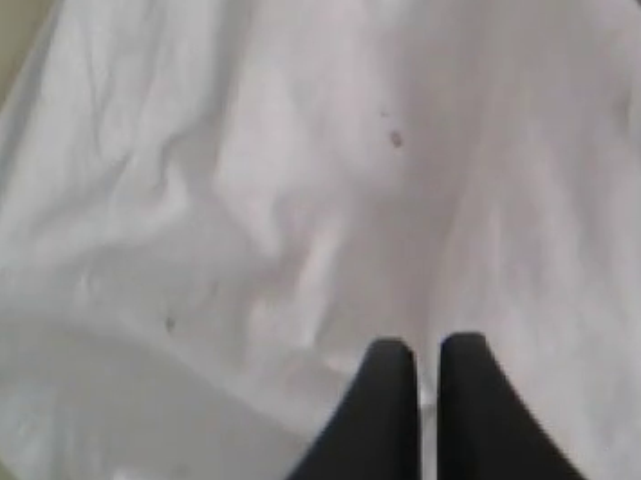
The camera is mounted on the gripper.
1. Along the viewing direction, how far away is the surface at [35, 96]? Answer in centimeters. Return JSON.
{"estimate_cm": 35.7}
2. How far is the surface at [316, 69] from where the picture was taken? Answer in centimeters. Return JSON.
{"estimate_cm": 26.5}
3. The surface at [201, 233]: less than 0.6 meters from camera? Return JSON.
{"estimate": true}
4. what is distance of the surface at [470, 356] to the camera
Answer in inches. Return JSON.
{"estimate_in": 4.3}
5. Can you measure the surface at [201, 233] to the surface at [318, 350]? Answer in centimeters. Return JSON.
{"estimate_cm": 6.4}
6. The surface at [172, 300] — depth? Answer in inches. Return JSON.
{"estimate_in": 12.5}
